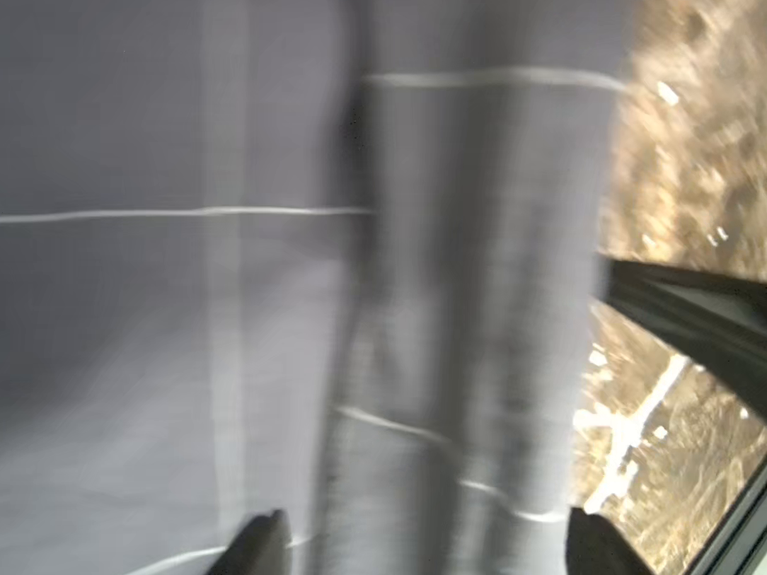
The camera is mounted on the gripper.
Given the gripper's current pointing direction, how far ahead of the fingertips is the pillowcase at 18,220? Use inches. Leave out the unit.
1.7
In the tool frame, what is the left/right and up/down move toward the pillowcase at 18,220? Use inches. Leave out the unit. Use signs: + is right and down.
[-3.9, -1.8]
